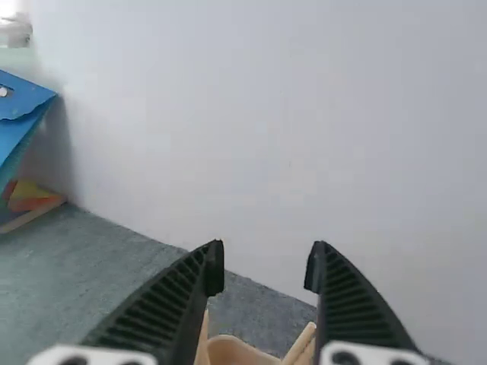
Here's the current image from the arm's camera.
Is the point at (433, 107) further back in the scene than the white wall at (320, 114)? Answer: no
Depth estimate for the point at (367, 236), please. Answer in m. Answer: 0.363 meters
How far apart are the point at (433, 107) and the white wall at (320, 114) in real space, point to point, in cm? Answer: 9.5 centimeters
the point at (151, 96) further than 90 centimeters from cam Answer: no
